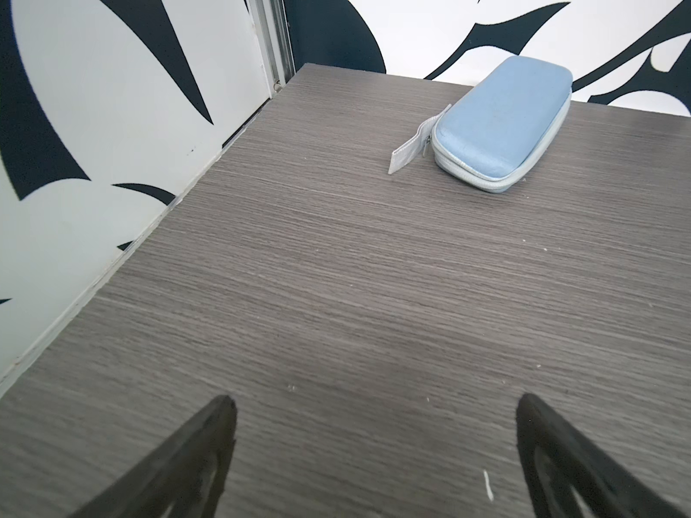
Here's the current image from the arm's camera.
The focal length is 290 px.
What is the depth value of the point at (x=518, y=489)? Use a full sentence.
Looking through the camera, the point at (x=518, y=489) is about 4.9 in away.
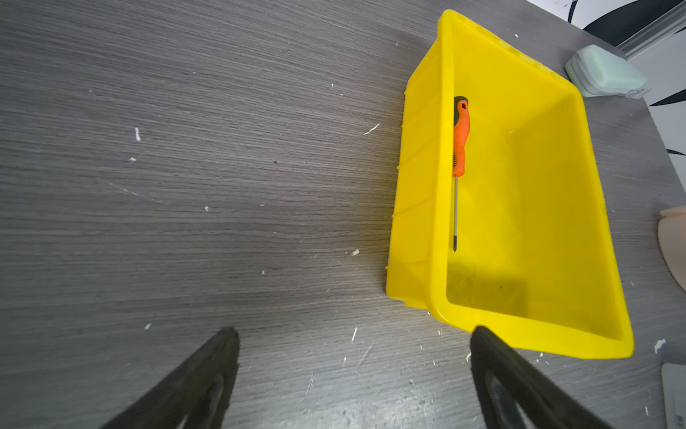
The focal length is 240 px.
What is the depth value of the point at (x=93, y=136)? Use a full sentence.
Looking through the camera, the point at (x=93, y=136) is about 6.2 in away.
